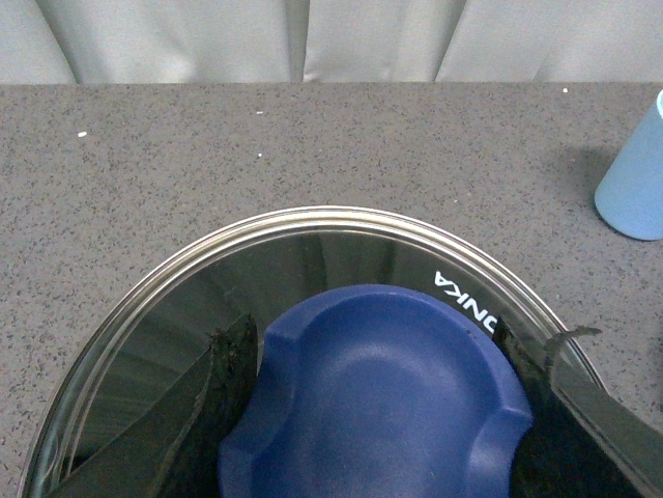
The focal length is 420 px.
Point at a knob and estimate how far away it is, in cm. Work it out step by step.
Location: (378, 406)
Edges: (255, 391), (523, 391)
Size in pixels = 523 − 255 = 268 px
Actual size ≈ 5.1 cm
Depth = focal length × actual size ÷ size in pixels = 420 × 5.1 ÷ 268 = 8.0 cm
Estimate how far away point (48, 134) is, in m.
0.314
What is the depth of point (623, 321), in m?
0.257
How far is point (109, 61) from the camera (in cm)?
34.8
